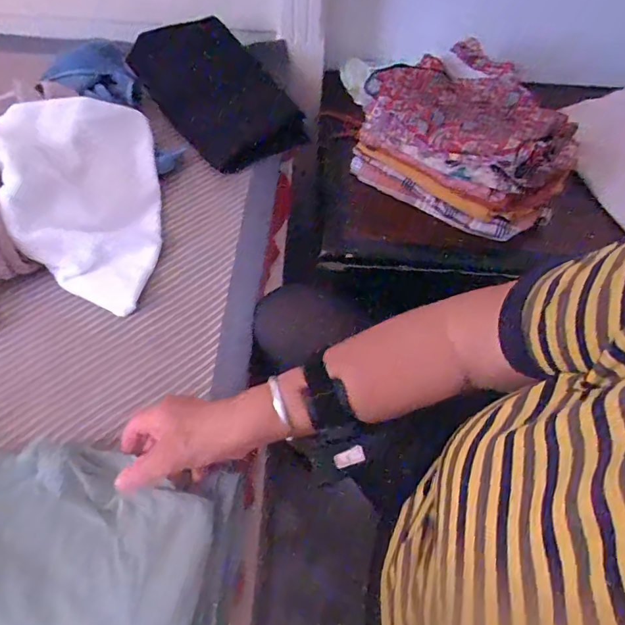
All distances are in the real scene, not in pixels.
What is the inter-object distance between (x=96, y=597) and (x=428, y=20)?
0.921 meters

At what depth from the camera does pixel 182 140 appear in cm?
70.6

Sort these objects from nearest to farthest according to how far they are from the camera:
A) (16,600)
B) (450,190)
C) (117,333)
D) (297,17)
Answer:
(16,600) < (117,333) < (450,190) < (297,17)

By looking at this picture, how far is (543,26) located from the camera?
777 millimetres

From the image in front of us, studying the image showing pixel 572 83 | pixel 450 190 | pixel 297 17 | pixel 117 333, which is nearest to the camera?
pixel 117 333

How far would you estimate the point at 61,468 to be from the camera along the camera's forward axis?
0.429 m

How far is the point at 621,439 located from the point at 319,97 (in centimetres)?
77.7

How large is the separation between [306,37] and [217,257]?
1.463 ft

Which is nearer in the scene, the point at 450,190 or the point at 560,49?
the point at 450,190

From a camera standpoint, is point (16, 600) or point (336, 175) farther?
point (336, 175)

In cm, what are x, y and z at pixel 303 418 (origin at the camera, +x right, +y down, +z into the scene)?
(-0.8, 9.1, 40.3)

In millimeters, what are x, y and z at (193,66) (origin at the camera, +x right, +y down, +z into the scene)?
(-187, -387, 735)

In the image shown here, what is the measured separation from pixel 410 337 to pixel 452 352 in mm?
39

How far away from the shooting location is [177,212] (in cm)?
64.8

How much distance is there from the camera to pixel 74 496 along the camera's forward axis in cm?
42.5

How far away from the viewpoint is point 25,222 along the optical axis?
53.7 cm

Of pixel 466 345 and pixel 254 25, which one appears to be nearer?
pixel 466 345

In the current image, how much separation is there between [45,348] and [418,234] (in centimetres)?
53.4

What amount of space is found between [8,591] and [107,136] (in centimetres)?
52.3

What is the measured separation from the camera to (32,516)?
41.6 cm

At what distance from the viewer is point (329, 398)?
40.8cm

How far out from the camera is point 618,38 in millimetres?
800

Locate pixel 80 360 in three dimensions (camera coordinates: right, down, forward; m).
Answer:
(-0.265, 0.054, 0.535)
